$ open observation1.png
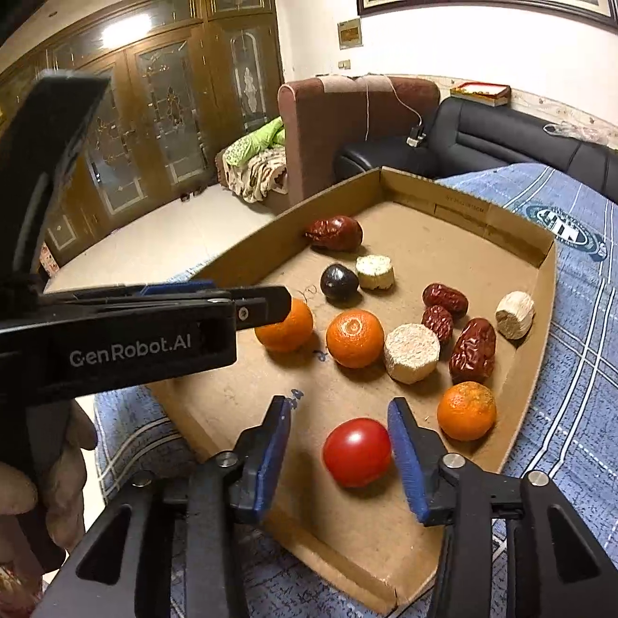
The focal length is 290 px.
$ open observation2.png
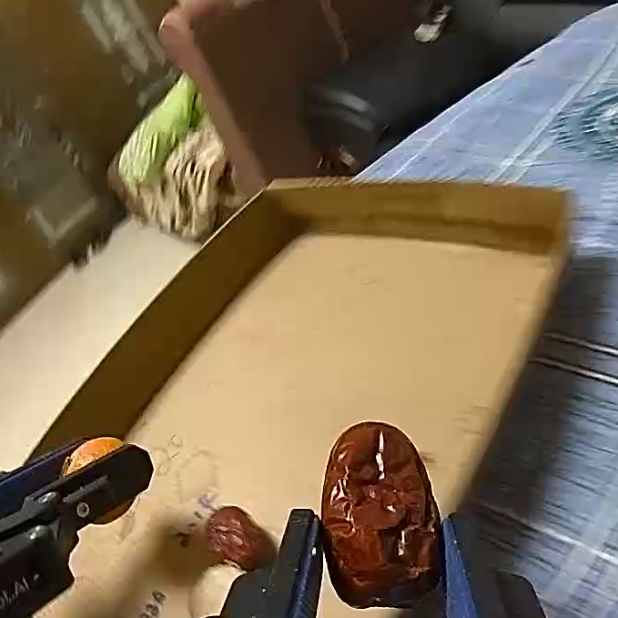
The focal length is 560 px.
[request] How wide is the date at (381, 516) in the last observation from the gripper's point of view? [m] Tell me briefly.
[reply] That'd be about 0.026 m.
